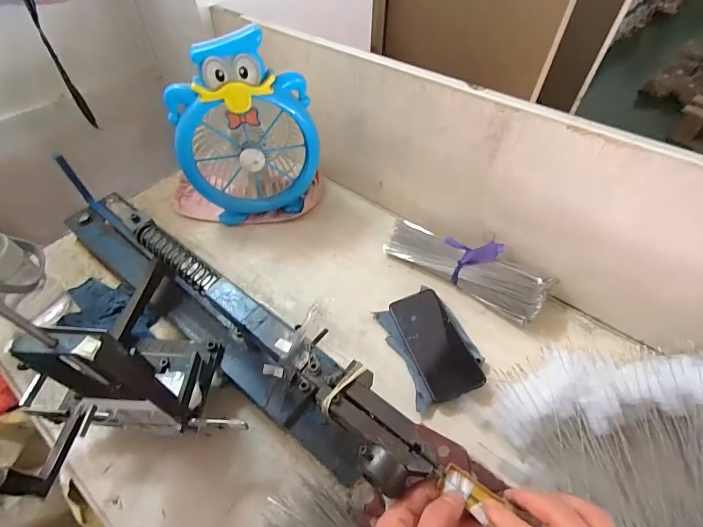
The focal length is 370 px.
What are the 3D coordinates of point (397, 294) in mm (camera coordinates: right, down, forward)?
(74, 50, 607)

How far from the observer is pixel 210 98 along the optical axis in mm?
528

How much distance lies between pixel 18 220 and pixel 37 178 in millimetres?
128

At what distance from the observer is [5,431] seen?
19.53 inches

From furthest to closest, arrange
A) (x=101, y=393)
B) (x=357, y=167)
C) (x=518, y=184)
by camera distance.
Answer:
(x=357, y=167), (x=518, y=184), (x=101, y=393)

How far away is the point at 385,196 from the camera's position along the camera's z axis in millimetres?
705

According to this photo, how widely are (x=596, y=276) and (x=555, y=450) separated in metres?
0.250

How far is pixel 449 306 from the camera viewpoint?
59.6 cm

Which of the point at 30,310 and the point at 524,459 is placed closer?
the point at 524,459

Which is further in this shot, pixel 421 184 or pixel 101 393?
pixel 421 184

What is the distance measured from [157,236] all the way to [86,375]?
0.683ft

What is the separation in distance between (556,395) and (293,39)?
0.652m

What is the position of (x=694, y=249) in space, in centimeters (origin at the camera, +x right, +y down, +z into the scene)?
(39.7, -1.7, 43.1)

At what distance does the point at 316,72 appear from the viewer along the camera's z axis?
646 millimetres

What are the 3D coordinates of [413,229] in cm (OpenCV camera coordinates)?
(10.4, -5.8, 63.0)

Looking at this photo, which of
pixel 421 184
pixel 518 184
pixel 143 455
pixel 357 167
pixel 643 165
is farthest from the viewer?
pixel 357 167

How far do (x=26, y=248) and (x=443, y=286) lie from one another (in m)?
0.621

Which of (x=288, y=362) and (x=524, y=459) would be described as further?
(x=524, y=459)

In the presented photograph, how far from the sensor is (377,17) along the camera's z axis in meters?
1.466

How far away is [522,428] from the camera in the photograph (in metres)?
0.446

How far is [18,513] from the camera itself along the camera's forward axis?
1.619 ft

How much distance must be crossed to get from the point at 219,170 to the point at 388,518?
63.7 cm

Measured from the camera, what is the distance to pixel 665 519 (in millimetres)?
401
